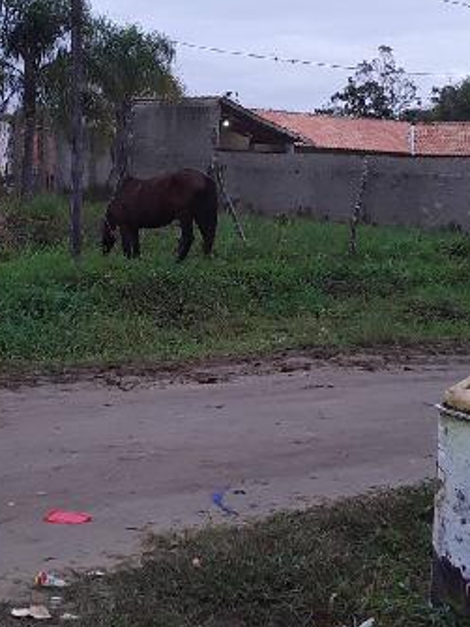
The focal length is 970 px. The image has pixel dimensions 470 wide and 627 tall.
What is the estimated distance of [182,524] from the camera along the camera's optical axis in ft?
17.7

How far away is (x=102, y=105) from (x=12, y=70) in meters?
2.14

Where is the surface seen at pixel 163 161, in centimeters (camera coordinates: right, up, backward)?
(-203, 433, -2743)

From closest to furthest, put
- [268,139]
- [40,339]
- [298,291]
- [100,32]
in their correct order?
[40,339]
[298,291]
[100,32]
[268,139]

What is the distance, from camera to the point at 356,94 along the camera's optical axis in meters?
51.5

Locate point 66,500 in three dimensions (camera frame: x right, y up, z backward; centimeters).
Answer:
(-100, -111, -577)

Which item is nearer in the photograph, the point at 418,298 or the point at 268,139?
the point at 418,298

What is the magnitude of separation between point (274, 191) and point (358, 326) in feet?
38.5

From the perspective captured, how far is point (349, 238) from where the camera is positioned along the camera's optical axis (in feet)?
53.2

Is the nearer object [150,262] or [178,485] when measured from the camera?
[178,485]

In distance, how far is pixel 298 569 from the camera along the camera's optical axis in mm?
4484

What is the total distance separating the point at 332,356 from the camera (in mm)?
10588

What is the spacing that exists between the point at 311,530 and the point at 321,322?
7.13m

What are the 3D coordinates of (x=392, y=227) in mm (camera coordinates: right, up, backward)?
(3345, 1839, -20627)

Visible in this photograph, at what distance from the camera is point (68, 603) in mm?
4339

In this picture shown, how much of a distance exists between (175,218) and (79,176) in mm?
1636

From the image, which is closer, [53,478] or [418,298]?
[53,478]

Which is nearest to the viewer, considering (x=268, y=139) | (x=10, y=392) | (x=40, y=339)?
(x=10, y=392)

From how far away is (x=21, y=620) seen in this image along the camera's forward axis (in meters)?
4.16

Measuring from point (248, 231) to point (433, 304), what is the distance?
5.94 meters

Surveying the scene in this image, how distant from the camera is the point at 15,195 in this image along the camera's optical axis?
2033 centimetres

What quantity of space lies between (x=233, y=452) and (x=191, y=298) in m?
5.60

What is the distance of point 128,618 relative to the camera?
12.8 feet
